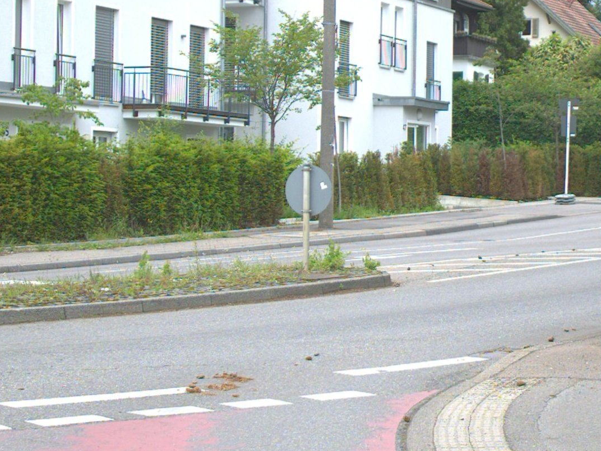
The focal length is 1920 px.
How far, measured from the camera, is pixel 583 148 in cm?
6787

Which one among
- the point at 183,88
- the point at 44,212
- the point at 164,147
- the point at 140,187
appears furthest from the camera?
the point at 183,88

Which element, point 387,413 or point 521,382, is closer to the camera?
point 387,413

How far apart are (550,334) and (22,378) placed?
5358 mm

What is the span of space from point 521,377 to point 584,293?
8456mm

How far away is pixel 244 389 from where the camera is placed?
12.7m

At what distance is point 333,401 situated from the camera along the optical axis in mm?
12393

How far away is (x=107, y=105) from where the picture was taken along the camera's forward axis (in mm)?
46185

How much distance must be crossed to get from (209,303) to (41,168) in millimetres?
15000

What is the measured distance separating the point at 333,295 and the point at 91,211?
14310 mm

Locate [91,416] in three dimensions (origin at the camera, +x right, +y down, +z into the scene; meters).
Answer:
(-1.24, 1.13, 11.47)

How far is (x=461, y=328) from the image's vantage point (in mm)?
17348

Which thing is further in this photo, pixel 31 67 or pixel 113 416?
pixel 31 67

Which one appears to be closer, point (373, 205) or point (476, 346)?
point (476, 346)

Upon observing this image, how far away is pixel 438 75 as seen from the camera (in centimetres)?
6694

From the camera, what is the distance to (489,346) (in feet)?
52.0

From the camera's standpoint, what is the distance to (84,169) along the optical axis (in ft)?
113

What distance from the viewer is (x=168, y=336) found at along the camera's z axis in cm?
1644

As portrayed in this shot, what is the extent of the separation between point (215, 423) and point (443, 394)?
82.6 inches

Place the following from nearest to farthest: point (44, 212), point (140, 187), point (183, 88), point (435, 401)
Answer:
point (435, 401) → point (44, 212) → point (140, 187) → point (183, 88)

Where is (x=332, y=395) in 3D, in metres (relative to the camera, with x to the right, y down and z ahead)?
(0.21, 1.12, 12.79)

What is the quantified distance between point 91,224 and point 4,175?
228 centimetres

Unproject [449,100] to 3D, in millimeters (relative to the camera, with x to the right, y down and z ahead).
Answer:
(4946, -4119, 63550)
